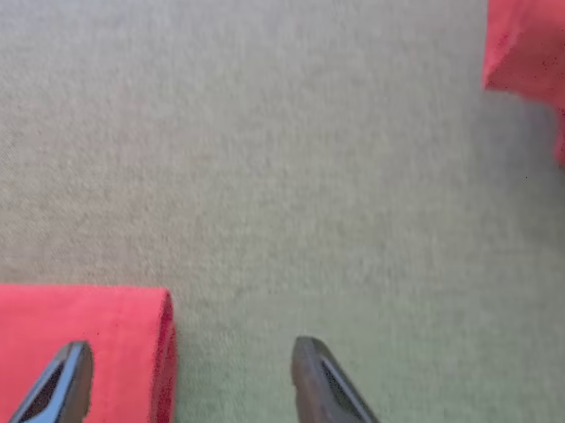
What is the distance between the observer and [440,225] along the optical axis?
0.186 m

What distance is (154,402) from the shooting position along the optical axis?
131 mm

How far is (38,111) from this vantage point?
21.3 cm

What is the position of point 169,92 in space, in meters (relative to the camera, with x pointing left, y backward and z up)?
(0.047, -0.219, 0.049)

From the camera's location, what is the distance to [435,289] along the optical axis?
17.5 centimetres

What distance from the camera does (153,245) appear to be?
7.08 inches

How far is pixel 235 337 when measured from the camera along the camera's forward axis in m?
0.164

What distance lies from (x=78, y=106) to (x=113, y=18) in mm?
55

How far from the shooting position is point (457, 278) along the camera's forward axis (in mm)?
177

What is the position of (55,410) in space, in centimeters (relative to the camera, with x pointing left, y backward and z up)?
(3.8, -7.8, -3.4)

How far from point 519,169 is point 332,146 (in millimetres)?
64

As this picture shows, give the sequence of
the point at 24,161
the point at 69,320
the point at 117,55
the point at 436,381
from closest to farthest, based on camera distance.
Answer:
the point at 69,320
the point at 436,381
the point at 24,161
the point at 117,55

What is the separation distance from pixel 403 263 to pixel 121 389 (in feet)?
0.334

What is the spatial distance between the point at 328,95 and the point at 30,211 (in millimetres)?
125

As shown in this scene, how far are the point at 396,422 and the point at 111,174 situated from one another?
13.5 centimetres

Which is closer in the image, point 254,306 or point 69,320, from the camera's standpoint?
point 69,320

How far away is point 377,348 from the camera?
164mm

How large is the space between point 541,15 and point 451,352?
9.5 cm

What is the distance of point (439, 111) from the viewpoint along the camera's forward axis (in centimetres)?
21.4

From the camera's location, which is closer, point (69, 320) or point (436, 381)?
point (69, 320)

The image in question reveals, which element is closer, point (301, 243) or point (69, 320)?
point (69, 320)

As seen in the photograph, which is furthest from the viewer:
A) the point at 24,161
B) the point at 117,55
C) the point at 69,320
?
the point at 117,55

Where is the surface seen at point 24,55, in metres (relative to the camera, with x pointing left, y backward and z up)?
(0.119, -0.233, 0.073)
